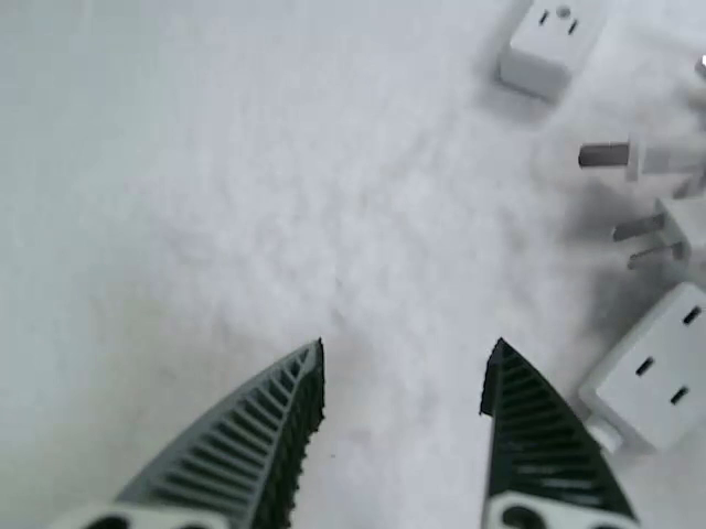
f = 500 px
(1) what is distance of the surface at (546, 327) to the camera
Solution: 0.166 m
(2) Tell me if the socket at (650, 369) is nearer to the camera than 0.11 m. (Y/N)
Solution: N
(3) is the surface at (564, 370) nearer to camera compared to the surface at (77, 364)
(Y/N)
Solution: Y
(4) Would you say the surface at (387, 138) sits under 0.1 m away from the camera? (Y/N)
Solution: N
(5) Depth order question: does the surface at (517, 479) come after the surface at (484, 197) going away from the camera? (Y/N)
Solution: N
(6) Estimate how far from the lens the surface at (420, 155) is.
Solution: 0.191 m
